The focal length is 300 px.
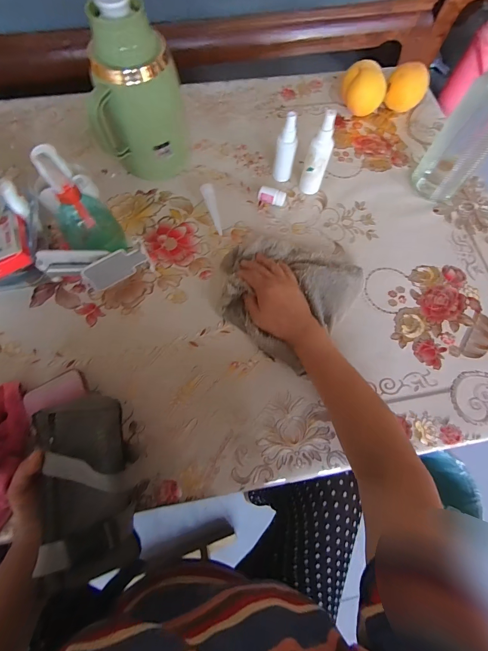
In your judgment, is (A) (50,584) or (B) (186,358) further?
(B) (186,358)

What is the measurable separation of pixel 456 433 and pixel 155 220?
580 mm

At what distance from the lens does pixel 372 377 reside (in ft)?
1.482

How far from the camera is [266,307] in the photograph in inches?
17.00

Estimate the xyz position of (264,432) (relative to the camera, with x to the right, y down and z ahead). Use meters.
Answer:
(0.028, 0.148, 0.420)

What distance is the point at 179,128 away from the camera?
20.41 inches

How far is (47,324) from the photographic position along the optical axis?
46.4 cm

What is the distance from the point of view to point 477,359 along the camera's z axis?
46.6cm

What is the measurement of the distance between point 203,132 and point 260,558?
30.66 inches

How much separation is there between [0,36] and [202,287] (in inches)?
45.97

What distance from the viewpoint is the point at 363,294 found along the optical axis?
1.626 ft

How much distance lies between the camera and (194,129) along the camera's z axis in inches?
23.87

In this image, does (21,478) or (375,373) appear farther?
(375,373)

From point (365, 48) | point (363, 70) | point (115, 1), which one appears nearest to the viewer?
point (115, 1)

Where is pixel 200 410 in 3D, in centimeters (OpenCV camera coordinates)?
(-6.1, 12.0, 43.0)

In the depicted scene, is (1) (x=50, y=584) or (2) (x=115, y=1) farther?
(2) (x=115, y=1)

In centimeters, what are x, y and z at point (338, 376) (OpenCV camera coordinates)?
(11.6, 6.3, 37.0)

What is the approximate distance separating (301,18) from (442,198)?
104.6cm

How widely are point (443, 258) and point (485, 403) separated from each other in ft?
0.797

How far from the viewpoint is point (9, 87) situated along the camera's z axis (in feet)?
4.566

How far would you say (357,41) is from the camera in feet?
3.814

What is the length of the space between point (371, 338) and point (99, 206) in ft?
1.480

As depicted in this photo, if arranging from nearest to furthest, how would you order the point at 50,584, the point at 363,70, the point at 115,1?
the point at 50,584 → the point at 115,1 → the point at 363,70
